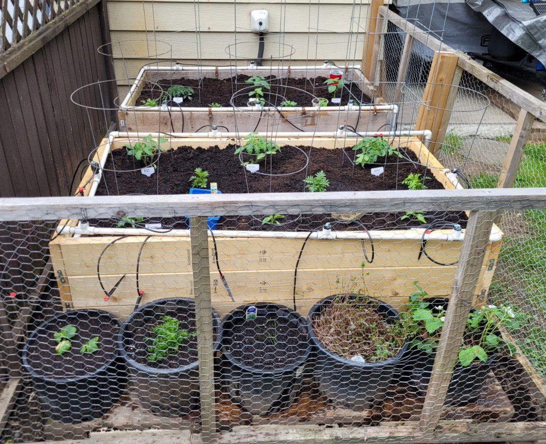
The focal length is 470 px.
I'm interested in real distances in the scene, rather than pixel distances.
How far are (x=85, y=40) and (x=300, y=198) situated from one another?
3284mm

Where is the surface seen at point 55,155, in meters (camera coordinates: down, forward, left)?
(-0.45, 3.14, 1.46)

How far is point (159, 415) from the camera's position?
2.00m

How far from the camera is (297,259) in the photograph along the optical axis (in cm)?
229

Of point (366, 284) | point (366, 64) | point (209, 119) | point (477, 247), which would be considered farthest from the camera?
point (366, 64)

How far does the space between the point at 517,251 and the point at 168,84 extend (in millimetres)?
3256

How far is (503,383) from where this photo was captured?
2275 mm

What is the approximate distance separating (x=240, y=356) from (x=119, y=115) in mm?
2197

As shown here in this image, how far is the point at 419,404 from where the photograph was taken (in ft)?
6.70

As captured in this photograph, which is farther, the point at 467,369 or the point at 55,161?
the point at 55,161

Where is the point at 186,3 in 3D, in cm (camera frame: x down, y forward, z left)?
(-204, 438, 81)

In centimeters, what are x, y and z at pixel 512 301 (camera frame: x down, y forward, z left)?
(49, 288, -147)

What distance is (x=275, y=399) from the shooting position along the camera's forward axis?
2047 mm

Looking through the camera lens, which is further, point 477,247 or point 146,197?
point 477,247

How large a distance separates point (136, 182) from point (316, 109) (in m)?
1.53

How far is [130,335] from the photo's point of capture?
210 centimetres

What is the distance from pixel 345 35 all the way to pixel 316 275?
10.4 ft

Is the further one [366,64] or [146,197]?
[366,64]

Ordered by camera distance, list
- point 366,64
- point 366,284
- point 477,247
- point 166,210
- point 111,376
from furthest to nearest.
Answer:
point 366,64
point 366,284
point 111,376
point 477,247
point 166,210

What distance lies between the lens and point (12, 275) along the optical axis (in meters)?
2.38

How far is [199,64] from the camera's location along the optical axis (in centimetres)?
455

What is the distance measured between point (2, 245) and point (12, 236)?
5.9 inches

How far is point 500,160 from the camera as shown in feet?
15.0
